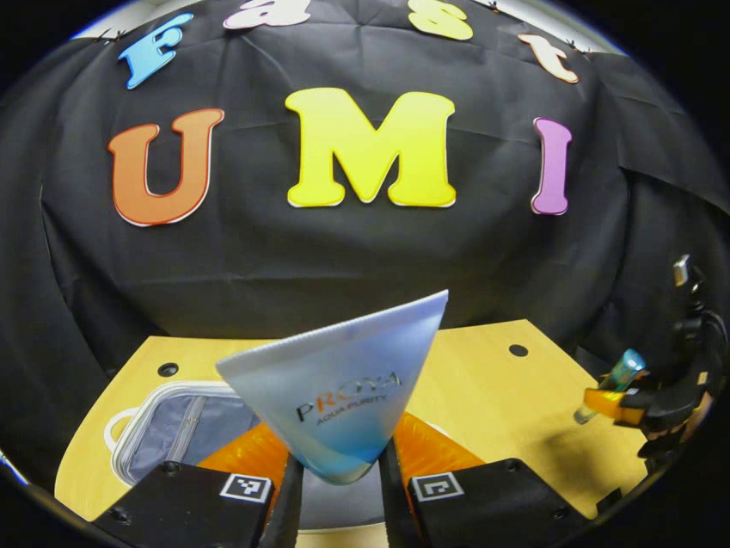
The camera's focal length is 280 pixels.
what is distance of the spot at <380, 366> to the camera
Report lengths in inches. 2.8
The open case at pixel <177, 424> further away than the light wood-grain table at pixel <487, 390>? Answer yes or no. no
Does the spot at <438, 344> fall at a range of less than 10 inches from the camera? Answer yes or no. no
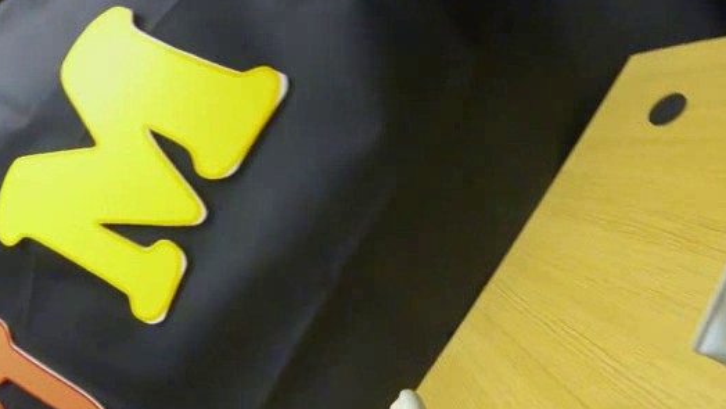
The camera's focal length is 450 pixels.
what is distance of the wooden table at pixel <607, 261> to the camera
Report lengths in inches. 14.1
The spot at <622, 383> further away than the spot at <408, 204>? Answer yes or no. no
Does the spot at <493, 154> fall at a range of less than 10 inches from the camera? Answer yes or no. no
